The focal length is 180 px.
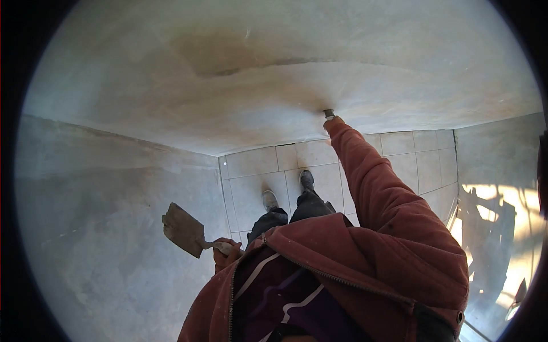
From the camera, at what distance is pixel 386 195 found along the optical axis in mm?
203

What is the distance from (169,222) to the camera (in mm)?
285

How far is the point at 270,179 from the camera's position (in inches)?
49.05

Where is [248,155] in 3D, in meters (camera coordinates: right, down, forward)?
(-0.241, -0.139, 1.225)

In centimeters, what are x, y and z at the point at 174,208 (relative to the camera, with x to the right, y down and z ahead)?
(-23.7, 7.3, 32.6)

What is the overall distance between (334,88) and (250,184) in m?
0.972

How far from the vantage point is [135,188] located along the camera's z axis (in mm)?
391

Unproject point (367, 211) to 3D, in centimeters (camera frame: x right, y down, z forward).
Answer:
(12.2, 5.3, 23.0)

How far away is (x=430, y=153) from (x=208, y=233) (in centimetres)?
196.0

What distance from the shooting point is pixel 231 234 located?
1.242m

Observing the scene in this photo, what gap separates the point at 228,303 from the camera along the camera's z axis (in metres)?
0.164

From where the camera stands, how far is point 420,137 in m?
1.255

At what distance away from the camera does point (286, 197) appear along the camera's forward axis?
4.024ft

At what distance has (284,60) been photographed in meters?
0.248
